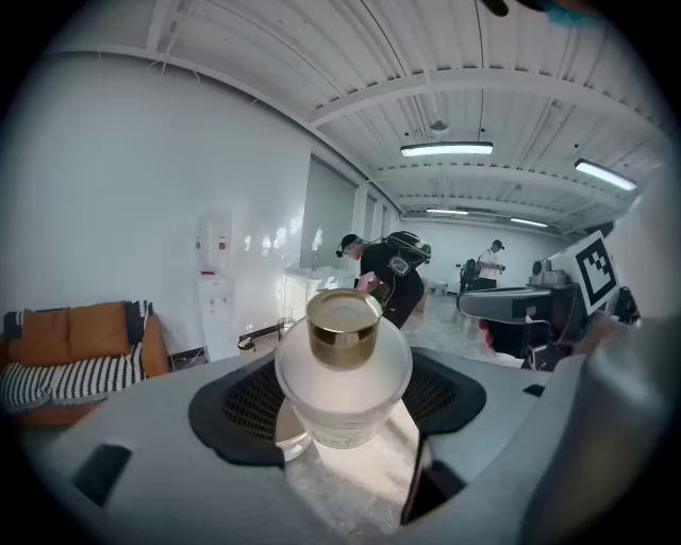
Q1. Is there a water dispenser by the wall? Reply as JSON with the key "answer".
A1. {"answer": "yes"}

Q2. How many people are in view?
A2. Two people

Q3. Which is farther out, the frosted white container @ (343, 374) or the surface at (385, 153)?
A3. the surface at (385, 153)

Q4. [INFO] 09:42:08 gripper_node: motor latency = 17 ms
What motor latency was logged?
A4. 17 ms

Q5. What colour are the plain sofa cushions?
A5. The plain sofa cushions are orange-brown.

